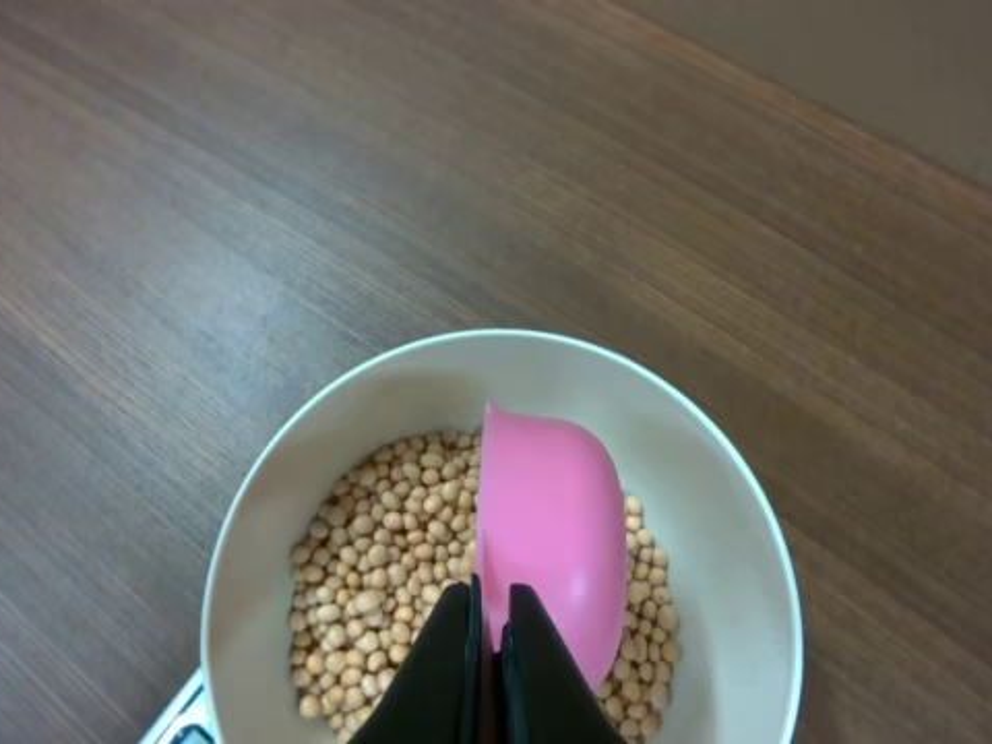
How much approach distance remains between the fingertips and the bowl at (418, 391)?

Roughly 13.9 centimetres.

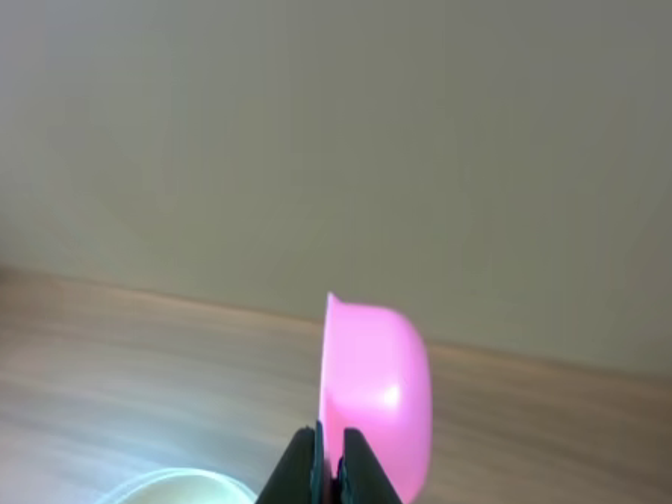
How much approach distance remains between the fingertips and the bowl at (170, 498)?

Roughly 22.2 centimetres.

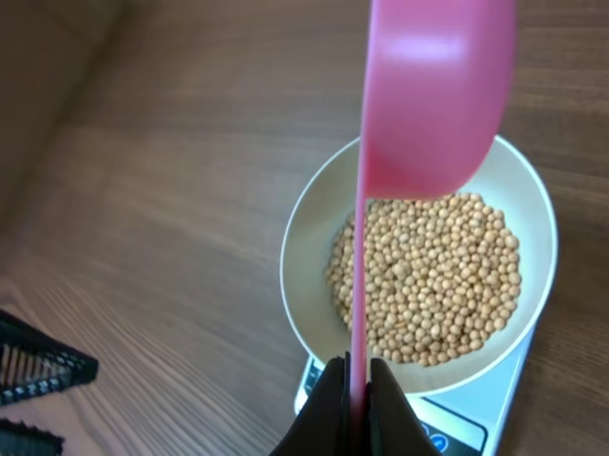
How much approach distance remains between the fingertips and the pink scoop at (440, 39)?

Roughly 3.6 centimetres.

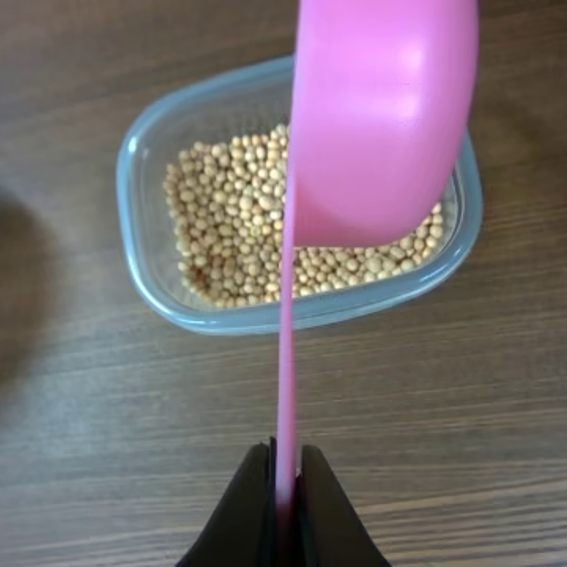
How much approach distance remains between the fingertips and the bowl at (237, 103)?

Roughly 18.9 centimetres.

